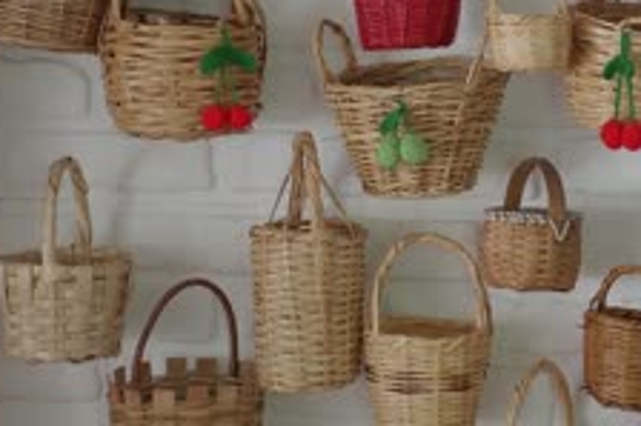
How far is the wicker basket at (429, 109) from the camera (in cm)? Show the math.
Edges: (318, 73), (509, 75)
Physical size ≈ 18.3 cm
Size in the image = √((509 − 318)² + (75 − 73)²) = 191 px
Focal length ≈ 1440 px
Depth = focal length × physical size ÷ size in the image = 1440 × 18.3 ÷ 191 = 138.0 cm
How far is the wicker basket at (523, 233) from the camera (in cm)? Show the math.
Edges: (530, 156), (530, 291)
Physical size ≈ 13.1 cm
Size in the image = 291 − 156 = 135 px
Depth = focal length × physical size ÷ size in the image = 1440 × 13.1 ÷ 135 = 139.7 cm
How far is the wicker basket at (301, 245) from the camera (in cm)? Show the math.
Edges: (307, 131), (307, 391)
Physical size ≈ 25.1 cm
Size in the image = 391 − 131 = 260 px
Depth = focal length × physical size ÷ size in the image = 1440 × 25.1 ÷ 260 = 139.0 cm
